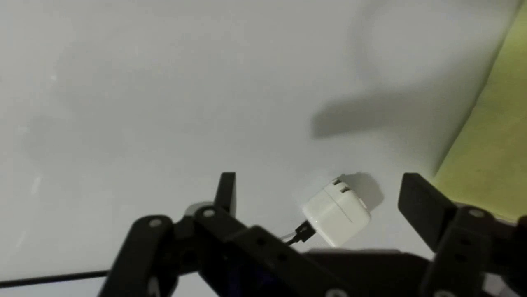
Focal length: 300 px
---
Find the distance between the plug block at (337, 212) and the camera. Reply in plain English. Measured from the camera, the plug block at (337, 212) is 27.5 centimetres away.
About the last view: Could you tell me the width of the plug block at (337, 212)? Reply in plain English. For the plug block at (337, 212), the width is 5.0 centimetres.
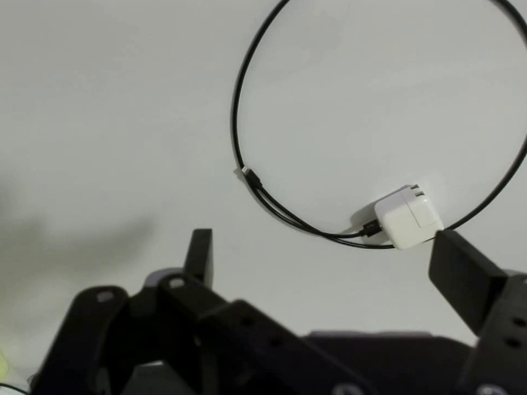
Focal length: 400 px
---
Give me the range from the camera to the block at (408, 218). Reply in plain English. In this image, the depth of the block at (408, 218) is roughly 35.5 centimetres.
